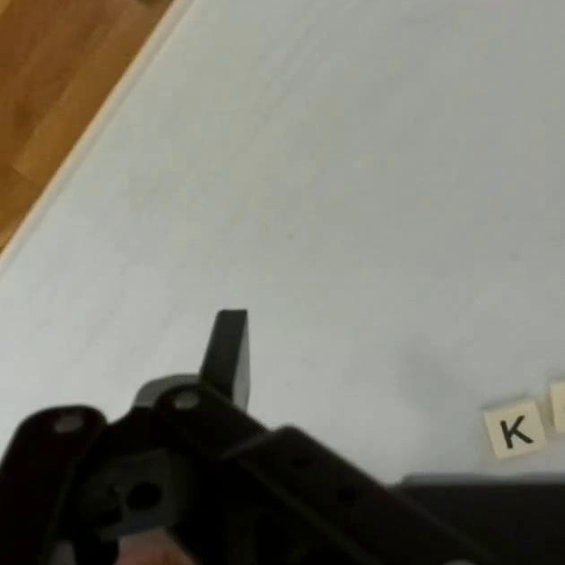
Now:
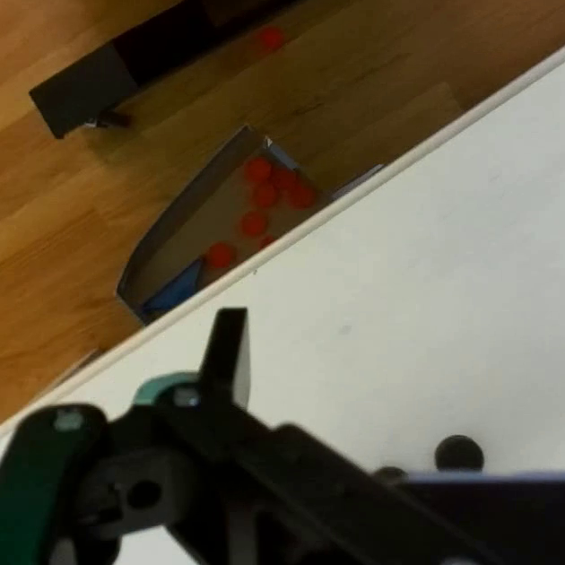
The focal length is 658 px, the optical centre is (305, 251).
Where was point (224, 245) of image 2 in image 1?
hidden
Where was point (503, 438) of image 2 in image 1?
out of view
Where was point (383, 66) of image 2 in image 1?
out of view
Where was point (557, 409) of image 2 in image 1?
out of view
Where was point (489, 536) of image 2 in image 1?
on the gripper
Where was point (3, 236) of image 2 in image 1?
[57, 129]
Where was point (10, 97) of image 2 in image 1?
out of view
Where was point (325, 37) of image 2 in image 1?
out of view
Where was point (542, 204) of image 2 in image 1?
out of view
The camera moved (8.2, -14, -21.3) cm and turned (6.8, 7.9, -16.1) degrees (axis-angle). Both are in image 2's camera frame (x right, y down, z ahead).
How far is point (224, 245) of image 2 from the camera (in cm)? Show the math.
Same point in image 1: hidden, so can't triangulate
Estimated depth ≈ 83.8 cm
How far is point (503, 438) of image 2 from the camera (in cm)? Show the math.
Same point in image 1: out of view, so can't triangulate
Estimated depth ≈ 43.3 cm
